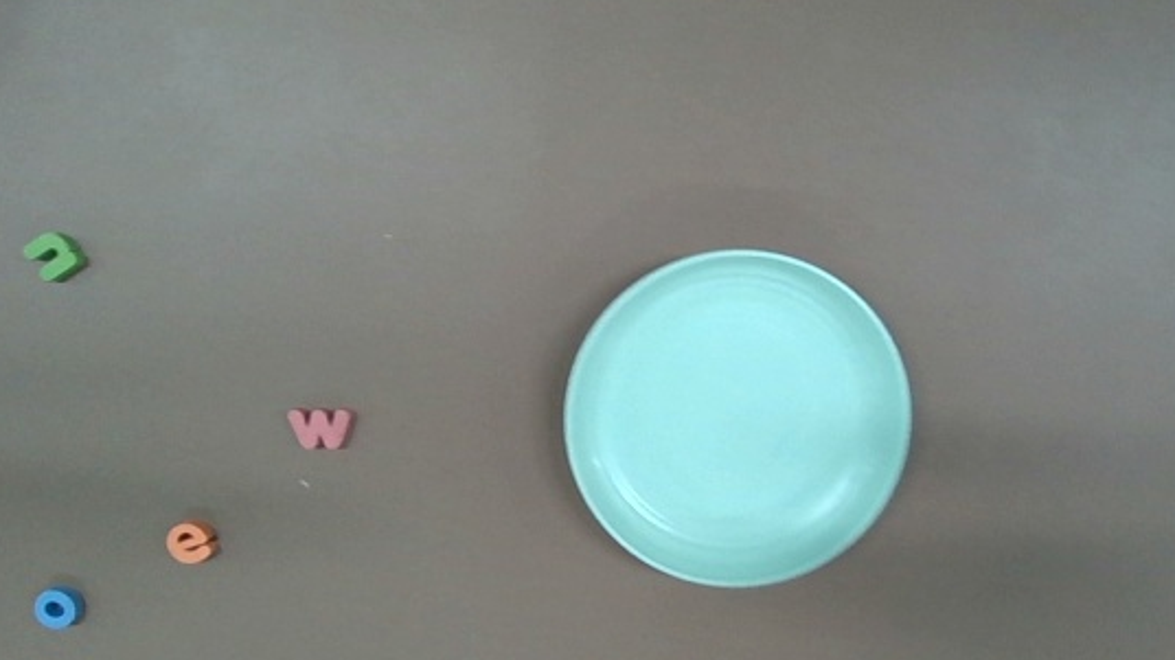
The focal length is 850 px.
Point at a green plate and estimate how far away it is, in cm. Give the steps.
Pixel: (737, 417)
Edge pixels: (564, 418), (910, 418)
Span in pixels = 910 − 564 = 346 px
Real span ≈ 20.0 cm
Depth = focal length × real span ÷ span in pixels = 850 × 20.0 ÷ 346 = 49.1 cm
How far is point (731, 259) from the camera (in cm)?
47.7
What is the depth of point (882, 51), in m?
0.480
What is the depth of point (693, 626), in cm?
53.6
